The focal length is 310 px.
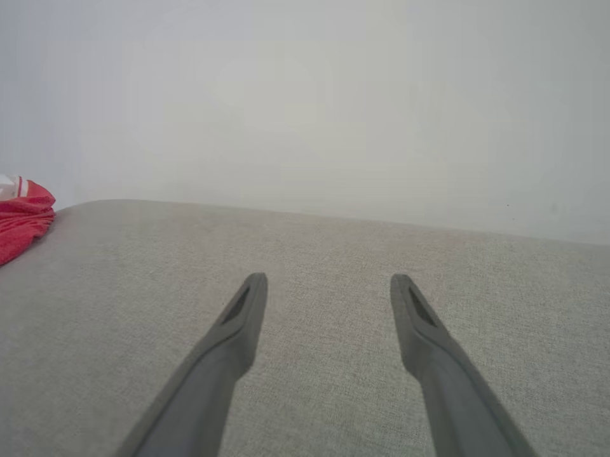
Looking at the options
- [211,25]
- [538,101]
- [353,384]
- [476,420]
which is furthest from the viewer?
[211,25]

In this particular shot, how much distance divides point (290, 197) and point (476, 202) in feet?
1.106

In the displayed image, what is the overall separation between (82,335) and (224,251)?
0.141m

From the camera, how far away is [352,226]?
366mm

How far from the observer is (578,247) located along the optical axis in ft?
0.951

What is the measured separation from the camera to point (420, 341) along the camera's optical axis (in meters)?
0.078

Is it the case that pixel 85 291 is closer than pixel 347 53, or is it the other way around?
pixel 85 291

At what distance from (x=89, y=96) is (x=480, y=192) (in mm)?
806

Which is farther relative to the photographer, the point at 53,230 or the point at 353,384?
the point at 53,230

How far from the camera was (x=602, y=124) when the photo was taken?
1.256 feet

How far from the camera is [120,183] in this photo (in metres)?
0.791

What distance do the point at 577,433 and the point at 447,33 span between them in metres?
0.451

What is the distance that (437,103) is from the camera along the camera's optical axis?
0.450m

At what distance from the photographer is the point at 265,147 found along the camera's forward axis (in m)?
0.594

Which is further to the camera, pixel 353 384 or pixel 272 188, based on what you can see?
pixel 272 188

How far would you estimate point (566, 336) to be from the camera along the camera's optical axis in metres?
0.198

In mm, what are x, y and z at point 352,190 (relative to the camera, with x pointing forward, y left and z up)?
(570, -89, 69)

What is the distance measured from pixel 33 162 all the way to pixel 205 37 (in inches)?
27.29

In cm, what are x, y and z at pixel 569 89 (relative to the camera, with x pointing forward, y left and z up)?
(38.0, -34.7, 18.4)

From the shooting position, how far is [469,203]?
50.5cm

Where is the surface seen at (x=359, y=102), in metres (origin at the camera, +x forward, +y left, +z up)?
(0.491, -0.087, 0.199)

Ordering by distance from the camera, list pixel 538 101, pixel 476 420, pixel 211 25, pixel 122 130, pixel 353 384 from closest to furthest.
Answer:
1. pixel 476 420
2. pixel 353 384
3. pixel 538 101
4. pixel 211 25
5. pixel 122 130

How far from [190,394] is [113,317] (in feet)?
0.840
